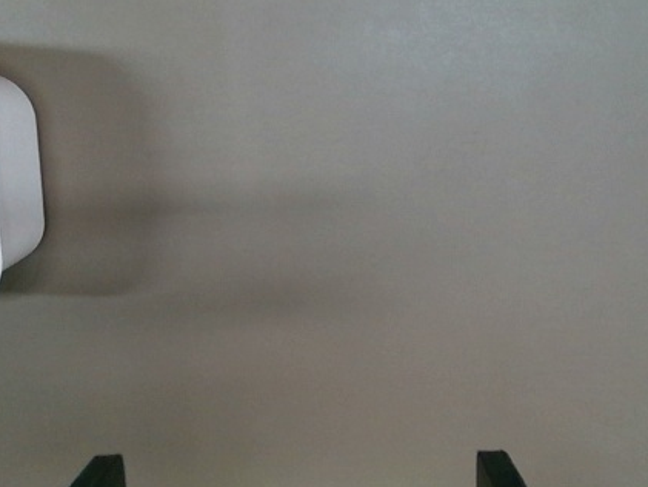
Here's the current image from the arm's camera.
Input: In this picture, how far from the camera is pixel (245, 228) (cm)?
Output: That's 65.2 centimeters.
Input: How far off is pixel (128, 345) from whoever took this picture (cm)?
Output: Maybe 69.5 centimeters.
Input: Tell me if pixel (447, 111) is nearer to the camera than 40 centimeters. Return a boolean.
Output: False
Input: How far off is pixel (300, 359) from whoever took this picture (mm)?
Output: I'd say 685 millimeters.
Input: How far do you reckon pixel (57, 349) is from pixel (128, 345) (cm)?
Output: It's about 8.5 centimeters.
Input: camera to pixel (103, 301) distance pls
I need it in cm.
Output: Pixel (103, 301) sits about 68.3 centimeters away.
